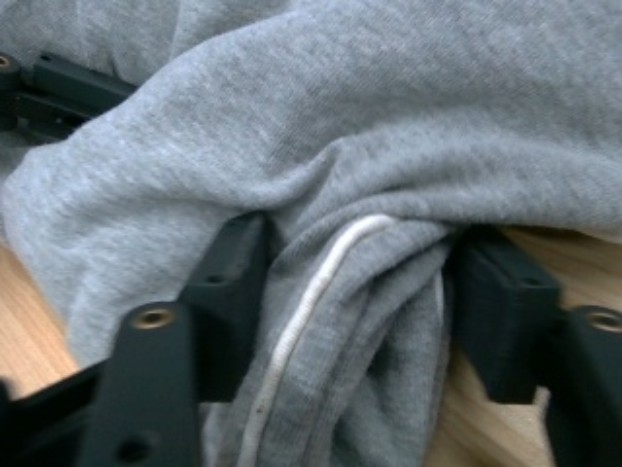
Q1. How far away from the viewer does the spot at 315,176 sit? In centimeters, please. Say it as you would aloud.
A1. nine centimetres

Q2. The spot at 481,372 to the spot at 255,215, how far? In centimeters, please. Say it as you would aloud.
A2. six centimetres

Q3. From the camera's point of view, is the spot at 562,339 or the spot at 255,215 farther away?
A3. the spot at 255,215

Q4. Estimate the distance between the camera and the spot at 76,298. In centimeters, please. Say it as you would aloud.
A4. ten centimetres

Q5. How far is the spot at 562,339 located from the spot at 76,298? In centimeters, please. Say it as you would aloud.
A5. ten centimetres

